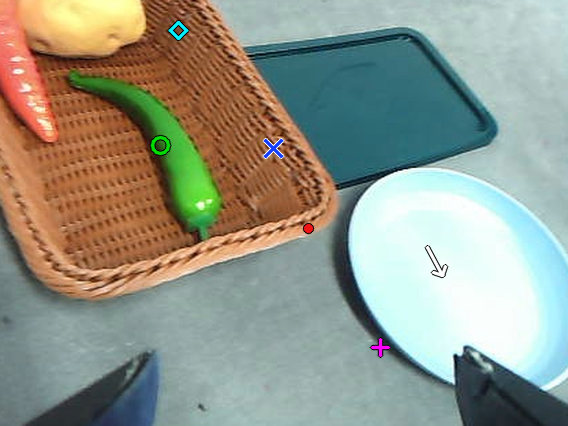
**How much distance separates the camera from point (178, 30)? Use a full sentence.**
The distance between the camera and point (178, 30) comes out to 50.8 cm.

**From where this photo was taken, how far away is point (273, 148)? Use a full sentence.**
Point (273, 148) lies at roughly 44.0 cm from the camera.

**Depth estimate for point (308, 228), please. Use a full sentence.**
The photo places point (308, 228) at a depth of 39.0 cm.

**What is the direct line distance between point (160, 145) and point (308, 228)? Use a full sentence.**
A straight line from point (160, 145) to point (308, 228) would be 11.9 cm long.

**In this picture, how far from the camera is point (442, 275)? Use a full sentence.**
From the lens, point (442, 275) is about 48.2 cm away.

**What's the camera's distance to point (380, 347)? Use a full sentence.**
Along the camera's viewing axis, point (380, 347) is 42.6 cm out.

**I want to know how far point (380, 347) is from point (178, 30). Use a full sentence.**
Point (178, 30) lies at a distance from point (380, 347) of about 29.4 cm.

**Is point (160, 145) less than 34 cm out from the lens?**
No.

